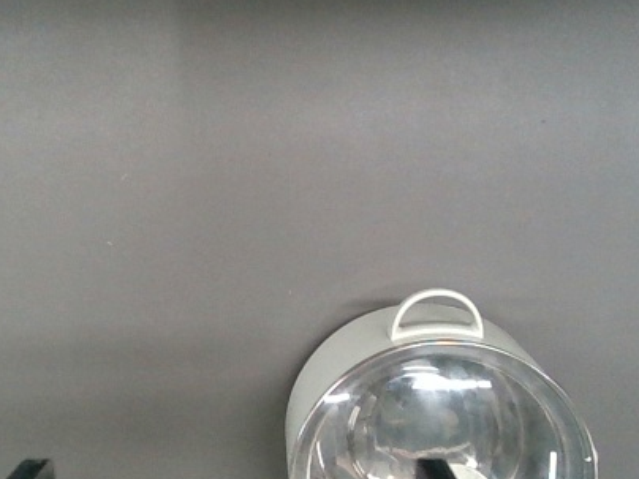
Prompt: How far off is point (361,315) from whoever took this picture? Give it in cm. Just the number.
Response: 59.8

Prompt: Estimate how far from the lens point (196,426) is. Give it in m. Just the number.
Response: 0.601

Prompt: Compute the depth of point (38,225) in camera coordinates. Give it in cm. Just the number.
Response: 57.1

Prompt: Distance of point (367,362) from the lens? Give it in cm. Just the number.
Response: 47.5

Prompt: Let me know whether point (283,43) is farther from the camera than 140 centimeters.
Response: Nope.

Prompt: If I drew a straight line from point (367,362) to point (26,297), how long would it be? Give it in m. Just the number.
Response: 0.344

